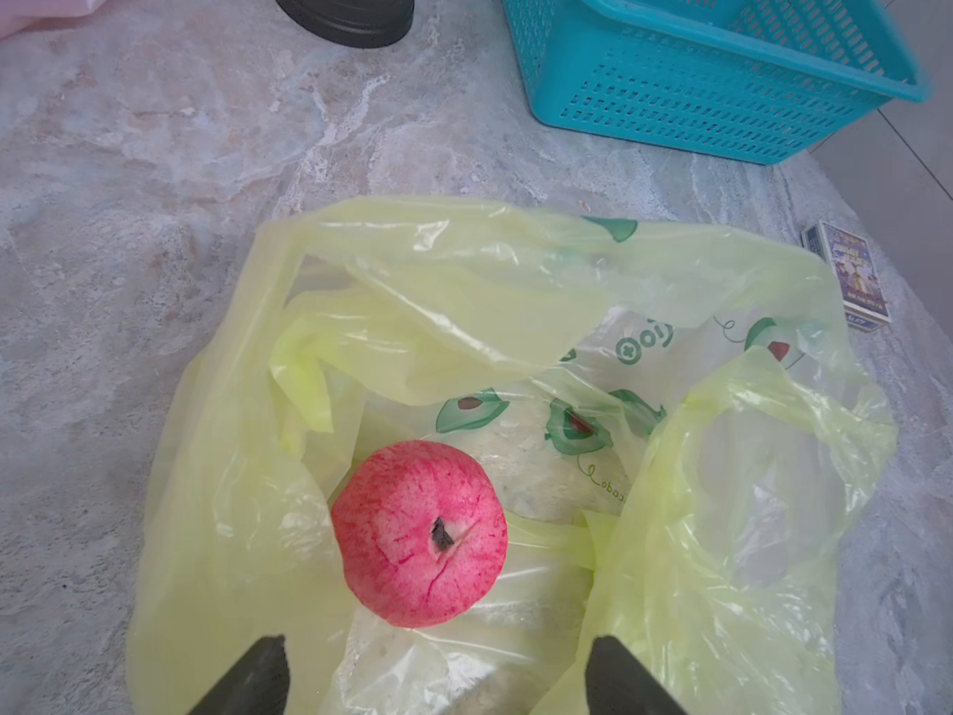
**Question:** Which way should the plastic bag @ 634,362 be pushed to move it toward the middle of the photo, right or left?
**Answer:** left

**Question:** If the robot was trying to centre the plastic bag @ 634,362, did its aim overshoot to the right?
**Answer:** no

